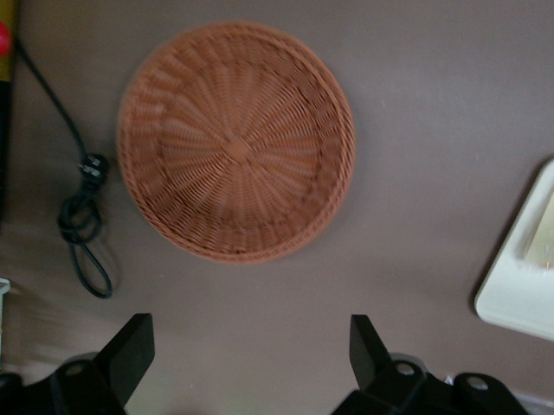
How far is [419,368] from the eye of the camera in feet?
0.34

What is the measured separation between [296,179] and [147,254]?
25.4 centimetres

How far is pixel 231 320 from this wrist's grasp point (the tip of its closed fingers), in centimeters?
39.8

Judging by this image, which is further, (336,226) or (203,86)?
(336,226)

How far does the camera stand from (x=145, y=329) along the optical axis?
142 mm

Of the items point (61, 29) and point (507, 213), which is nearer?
point (61, 29)

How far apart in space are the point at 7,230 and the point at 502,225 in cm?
73.5

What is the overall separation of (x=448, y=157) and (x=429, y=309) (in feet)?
0.78

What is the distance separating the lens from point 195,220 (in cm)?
47.2

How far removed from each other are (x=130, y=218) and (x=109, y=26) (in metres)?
0.26

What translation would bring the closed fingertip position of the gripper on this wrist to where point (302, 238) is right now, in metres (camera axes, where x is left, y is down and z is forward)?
(-0.042, -0.018, 0.277)

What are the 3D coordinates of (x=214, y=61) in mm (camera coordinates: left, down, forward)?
(80, -186, 413)

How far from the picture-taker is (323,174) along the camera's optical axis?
44.2 cm

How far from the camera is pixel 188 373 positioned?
56.7cm

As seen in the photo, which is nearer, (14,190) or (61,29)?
(61,29)

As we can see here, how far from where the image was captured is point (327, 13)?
1.370 ft

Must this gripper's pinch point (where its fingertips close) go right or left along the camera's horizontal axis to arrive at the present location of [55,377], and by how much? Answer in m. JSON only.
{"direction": "left", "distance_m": 0.055}

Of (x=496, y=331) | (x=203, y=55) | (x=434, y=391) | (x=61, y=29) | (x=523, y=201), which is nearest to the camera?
(x=434, y=391)

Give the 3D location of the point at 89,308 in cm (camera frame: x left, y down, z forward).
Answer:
(30.5, 15.5, 53.6)

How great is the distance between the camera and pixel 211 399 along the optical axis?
0.58 metres

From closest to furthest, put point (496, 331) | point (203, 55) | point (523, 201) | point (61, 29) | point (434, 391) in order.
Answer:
1. point (434, 391)
2. point (203, 55)
3. point (61, 29)
4. point (523, 201)
5. point (496, 331)

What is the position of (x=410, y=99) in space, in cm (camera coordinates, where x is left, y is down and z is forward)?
(-17.4, -14.9, 44.3)

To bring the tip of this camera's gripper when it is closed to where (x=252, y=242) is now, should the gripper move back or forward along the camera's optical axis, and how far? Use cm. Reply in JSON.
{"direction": "forward", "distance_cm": 30.3}

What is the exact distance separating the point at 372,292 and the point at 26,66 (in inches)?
22.78

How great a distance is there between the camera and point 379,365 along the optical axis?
11.2 centimetres

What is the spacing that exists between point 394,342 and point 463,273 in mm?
155

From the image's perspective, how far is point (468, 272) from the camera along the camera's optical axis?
0.51m
